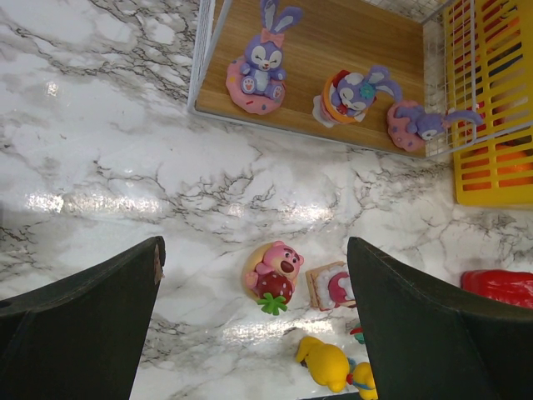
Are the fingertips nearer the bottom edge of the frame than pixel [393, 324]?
No
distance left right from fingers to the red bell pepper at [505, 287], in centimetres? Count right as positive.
28.7
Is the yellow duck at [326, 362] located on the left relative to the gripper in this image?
No
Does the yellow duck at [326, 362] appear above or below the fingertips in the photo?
Below
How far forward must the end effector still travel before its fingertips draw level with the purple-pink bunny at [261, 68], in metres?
0.213
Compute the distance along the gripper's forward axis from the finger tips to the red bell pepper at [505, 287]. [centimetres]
8.7
